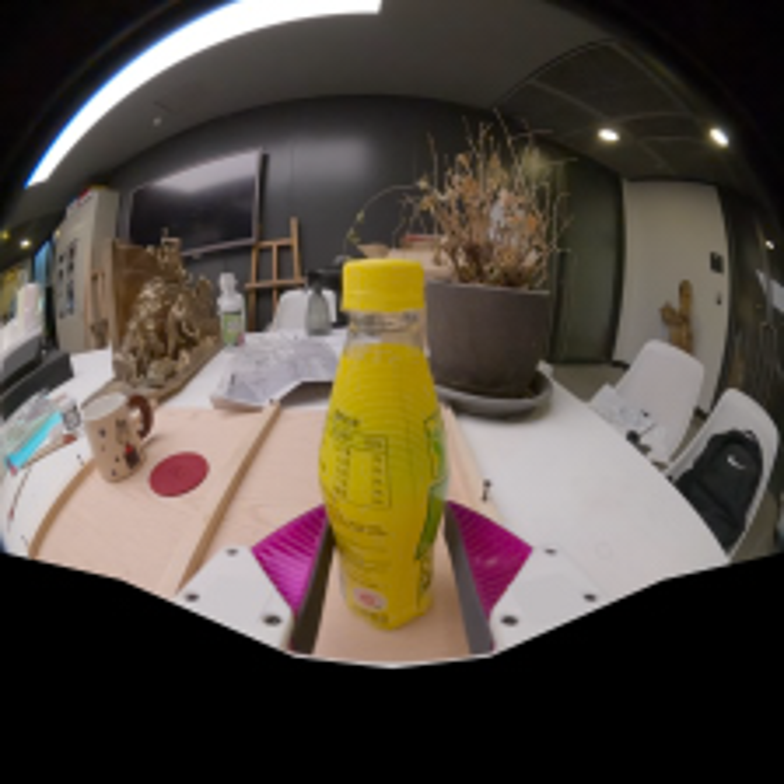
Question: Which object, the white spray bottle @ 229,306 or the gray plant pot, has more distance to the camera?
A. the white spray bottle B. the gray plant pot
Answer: A. the white spray bottle

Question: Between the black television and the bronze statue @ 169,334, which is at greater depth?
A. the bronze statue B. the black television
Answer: B. the black television

